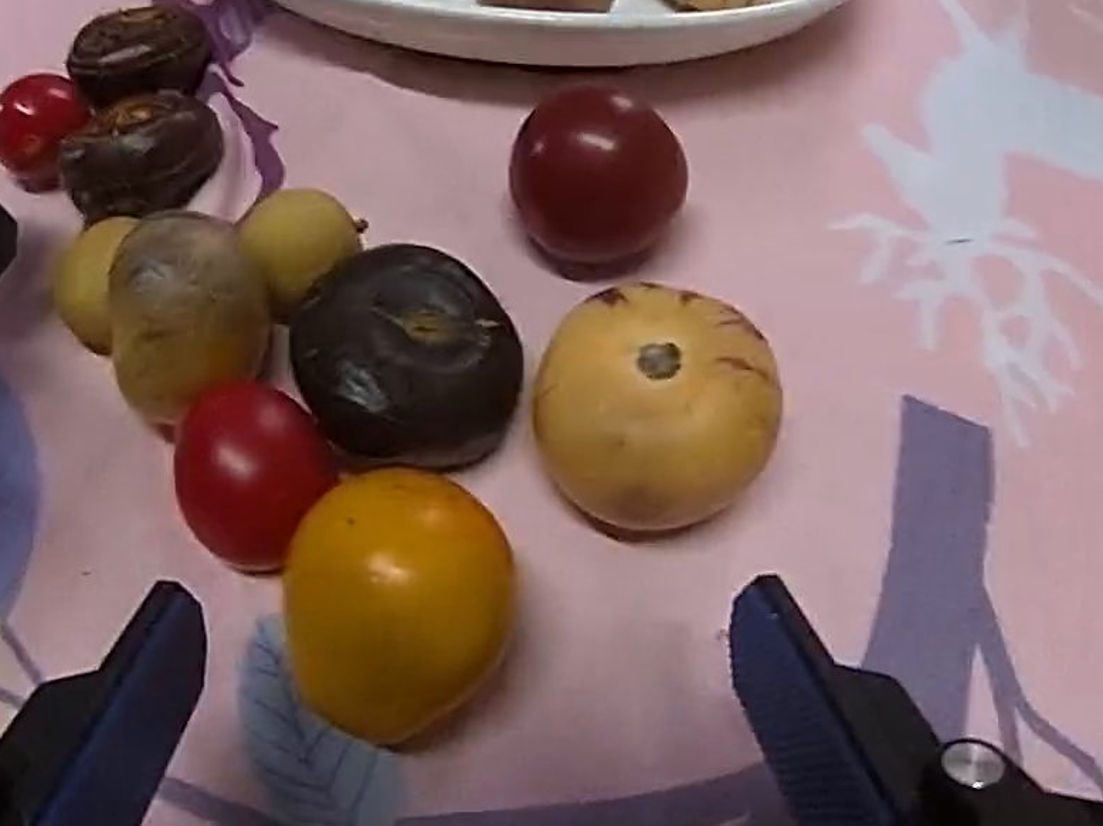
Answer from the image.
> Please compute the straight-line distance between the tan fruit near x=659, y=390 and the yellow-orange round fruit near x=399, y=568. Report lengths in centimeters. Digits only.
5.4
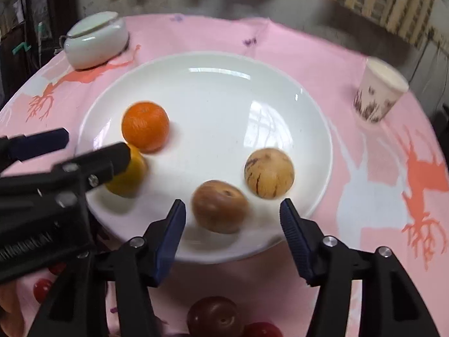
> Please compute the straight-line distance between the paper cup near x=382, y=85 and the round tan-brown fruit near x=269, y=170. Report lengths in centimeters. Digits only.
18.9
